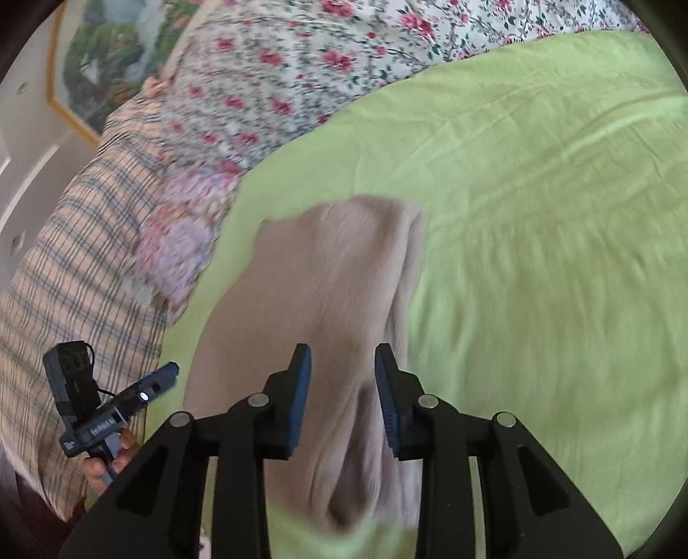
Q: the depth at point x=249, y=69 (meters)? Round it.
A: It's roughly 0.34 meters from the lens.
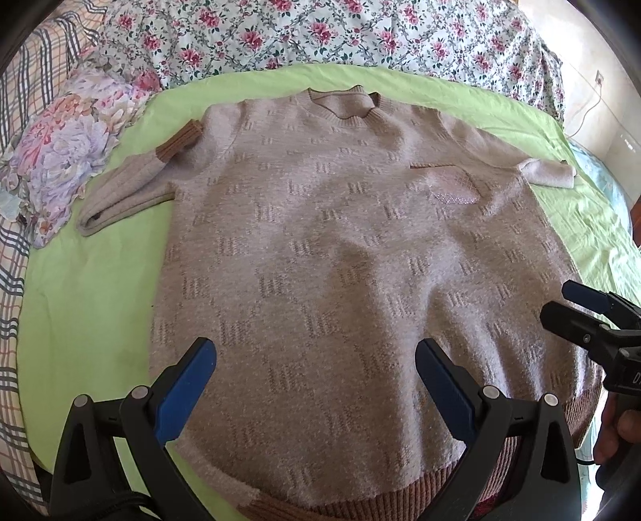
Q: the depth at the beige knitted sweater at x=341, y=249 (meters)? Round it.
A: It's roughly 0.21 meters from the lens.
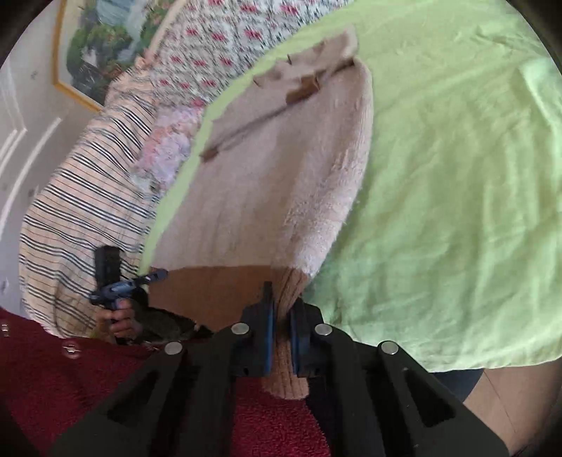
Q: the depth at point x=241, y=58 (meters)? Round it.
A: It's roughly 0.54 meters from the lens.
